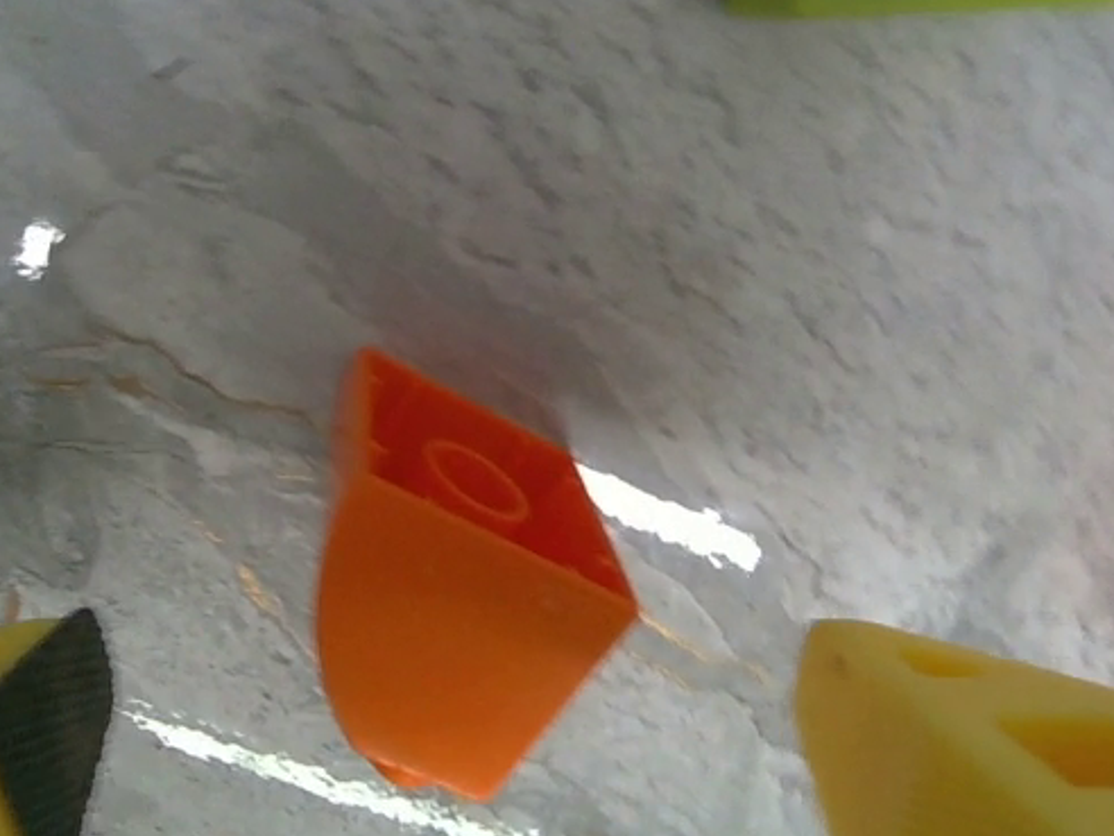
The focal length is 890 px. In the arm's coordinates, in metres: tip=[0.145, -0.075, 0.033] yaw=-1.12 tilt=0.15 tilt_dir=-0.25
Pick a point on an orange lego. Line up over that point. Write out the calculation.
Orange lego: at (474, 603)
Spot straight below the gripper: (444, 668)
Gap right in the picture: about 0.003 m
Gap up in the picture: about 0.012 m
Picture right, in the arm's axes = (cos(yaw), sin(yaw)) = (cos(-1.12), sin(-1.12)) = (0.436, -0.900)
Picture up, in the arm's axes = (-sin(yaw), cos(yaw)) = (0.900, 0.436)
Move = gap right * picture right + gap up * picture up = 0.003 * (0.436, -0.900) + 0.012 * (0.900, 0.436) = (0.012, 0.003) m
Target = tip + move = (0.145, -0.075) + (0.012, 0.003) = (0.157, -0.072) m
Distance to move = sqrt(0.012^2 + 0.003^2) = 0.012 m
Lined up before moving (within 0.02 m)? 0.012 < 0.02, so yes
